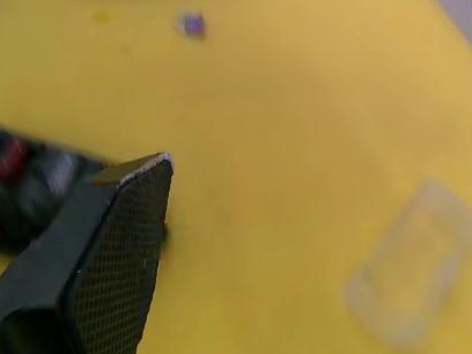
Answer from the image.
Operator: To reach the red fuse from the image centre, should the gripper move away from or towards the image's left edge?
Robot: towards
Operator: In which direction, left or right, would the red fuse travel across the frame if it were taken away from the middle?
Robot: left
